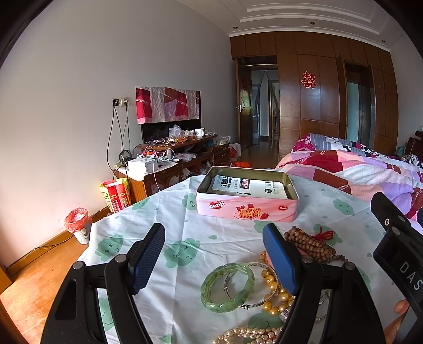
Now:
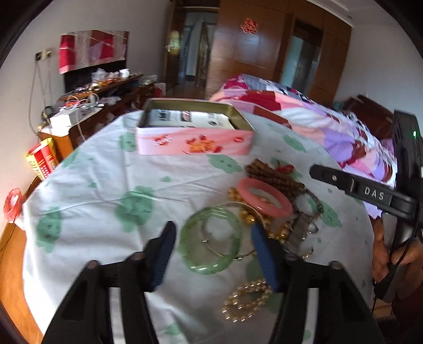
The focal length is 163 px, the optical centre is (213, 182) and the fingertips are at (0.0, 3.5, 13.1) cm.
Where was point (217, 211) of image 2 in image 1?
[240, 267]
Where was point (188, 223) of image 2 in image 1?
[216, 272]
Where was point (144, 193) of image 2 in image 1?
[192, 244]
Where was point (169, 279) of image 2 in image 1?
[183, 306]
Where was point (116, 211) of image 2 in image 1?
[166, 251]
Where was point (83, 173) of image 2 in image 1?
[148, 218]
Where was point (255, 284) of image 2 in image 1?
[251, 331]
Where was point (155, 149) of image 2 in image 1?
[210, 211]
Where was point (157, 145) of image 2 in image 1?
[212, 208]
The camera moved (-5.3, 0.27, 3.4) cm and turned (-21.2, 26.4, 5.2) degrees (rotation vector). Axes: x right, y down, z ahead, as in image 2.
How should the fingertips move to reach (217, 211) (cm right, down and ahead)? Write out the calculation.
In image 1: (240, 267)
Lens distortion: too large to triangulate
Depth ≈ 16.3 cm
Right of the camera = (x − centre x) × depth / focal length = (217 − 213) × 16.3 / 163 = 0.4 cm
Down from the camera = (y − centre y) × depth / focal length = (211 − 182) × 16.3 / 163 = 2.9 cm
From the fingertips = (right, down, depth) − fingertips = (0.4, 2.9, 16.3) − (0.0, 3.5, 13.1) = (0.4, -0.6, 3.2) cm
Between the fingers? no
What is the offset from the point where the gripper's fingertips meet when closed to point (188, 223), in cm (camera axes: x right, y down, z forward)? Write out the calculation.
In image 1: (216, 272)
Lens distortion: large, but it has little effect on this depth
Without the rotation = (216, 272) rotated by (21.2, -26.4, -5.2) degrees = (145, 210)
Shift in x = 145 − 188 = -43 px
Pixels from centre = 145 − 213 = -68 px
Depth = (focal length × move right − pixels from centre × move ahead) / shift = (163 × (-5.3) − (-68) × 3.4) / (-43) = (-863.9 − (-231.2)) / (-43) = -632.7 / (-43) = 14.7 cm
Right of the camera = (x − centre x) × depth / focal length = (188 − 213) × 14.7 / 163 = -2.3 cm
Down from the camera = (y − centre y) × depth / focal length = (223 − 182) × 14.7 / 163 = 3.7 cm
From the fingertips = (right, down, depth) − fingertips = (-2.3, 3.7, 14.7) − (0.0, 3.5, 13.1) = (-2.3, 0.2, 1.6) cm
Between the fingers? no
